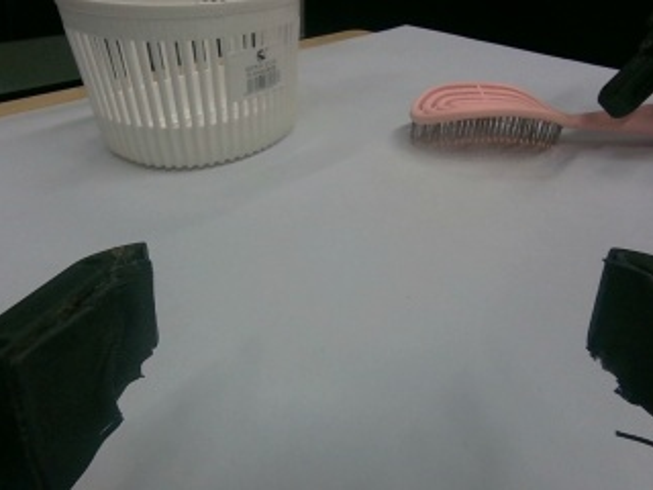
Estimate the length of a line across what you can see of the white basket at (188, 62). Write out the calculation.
Actual size ~ 13.7 cm
Edge pixels: (84, 83), (294, 83)
Size in pixels = 294 - 84 = 210 px
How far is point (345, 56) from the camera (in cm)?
55.0
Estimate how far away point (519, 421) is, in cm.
16.2
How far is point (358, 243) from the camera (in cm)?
24.4
